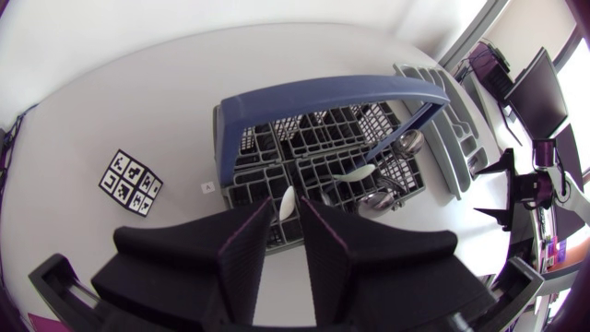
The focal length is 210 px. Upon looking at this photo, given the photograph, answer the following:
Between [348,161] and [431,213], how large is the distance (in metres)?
0.287

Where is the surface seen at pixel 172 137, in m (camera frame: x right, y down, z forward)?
(-0.181, -0.020, 0.299)

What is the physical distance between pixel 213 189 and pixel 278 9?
48.7cm

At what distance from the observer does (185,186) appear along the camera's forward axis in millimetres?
272

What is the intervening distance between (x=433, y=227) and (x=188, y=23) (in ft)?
2.317

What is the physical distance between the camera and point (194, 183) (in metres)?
0.277

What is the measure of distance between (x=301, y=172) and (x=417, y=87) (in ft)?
0.406

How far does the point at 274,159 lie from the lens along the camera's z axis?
0.618ft

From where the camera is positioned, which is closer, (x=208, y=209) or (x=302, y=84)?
(x=302, y=84)

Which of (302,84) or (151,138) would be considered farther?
(151,138)

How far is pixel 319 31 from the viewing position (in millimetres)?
521

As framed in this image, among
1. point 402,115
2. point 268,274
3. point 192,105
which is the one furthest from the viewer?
point 402,115

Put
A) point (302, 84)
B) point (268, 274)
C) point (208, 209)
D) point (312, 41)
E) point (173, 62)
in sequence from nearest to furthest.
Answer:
point (302, 84) → point (268, 274) → point (208, 209) → point (173, 62) → point (312, 41)

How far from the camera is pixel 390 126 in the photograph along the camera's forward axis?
0.232m

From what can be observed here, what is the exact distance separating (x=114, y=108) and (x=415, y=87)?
18.09 inches

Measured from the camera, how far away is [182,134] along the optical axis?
0.305m

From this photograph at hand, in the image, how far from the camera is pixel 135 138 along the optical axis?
0.283 metres

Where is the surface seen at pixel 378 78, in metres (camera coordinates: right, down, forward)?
(0.060, -0.046, 0.121)

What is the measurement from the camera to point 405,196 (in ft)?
0.644

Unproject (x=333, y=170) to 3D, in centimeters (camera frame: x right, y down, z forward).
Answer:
(4.6, 1.9, 20.0)

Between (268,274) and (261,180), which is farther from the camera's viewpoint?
(268,274)

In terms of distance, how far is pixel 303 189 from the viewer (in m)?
0.182

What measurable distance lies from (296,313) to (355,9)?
0.796m
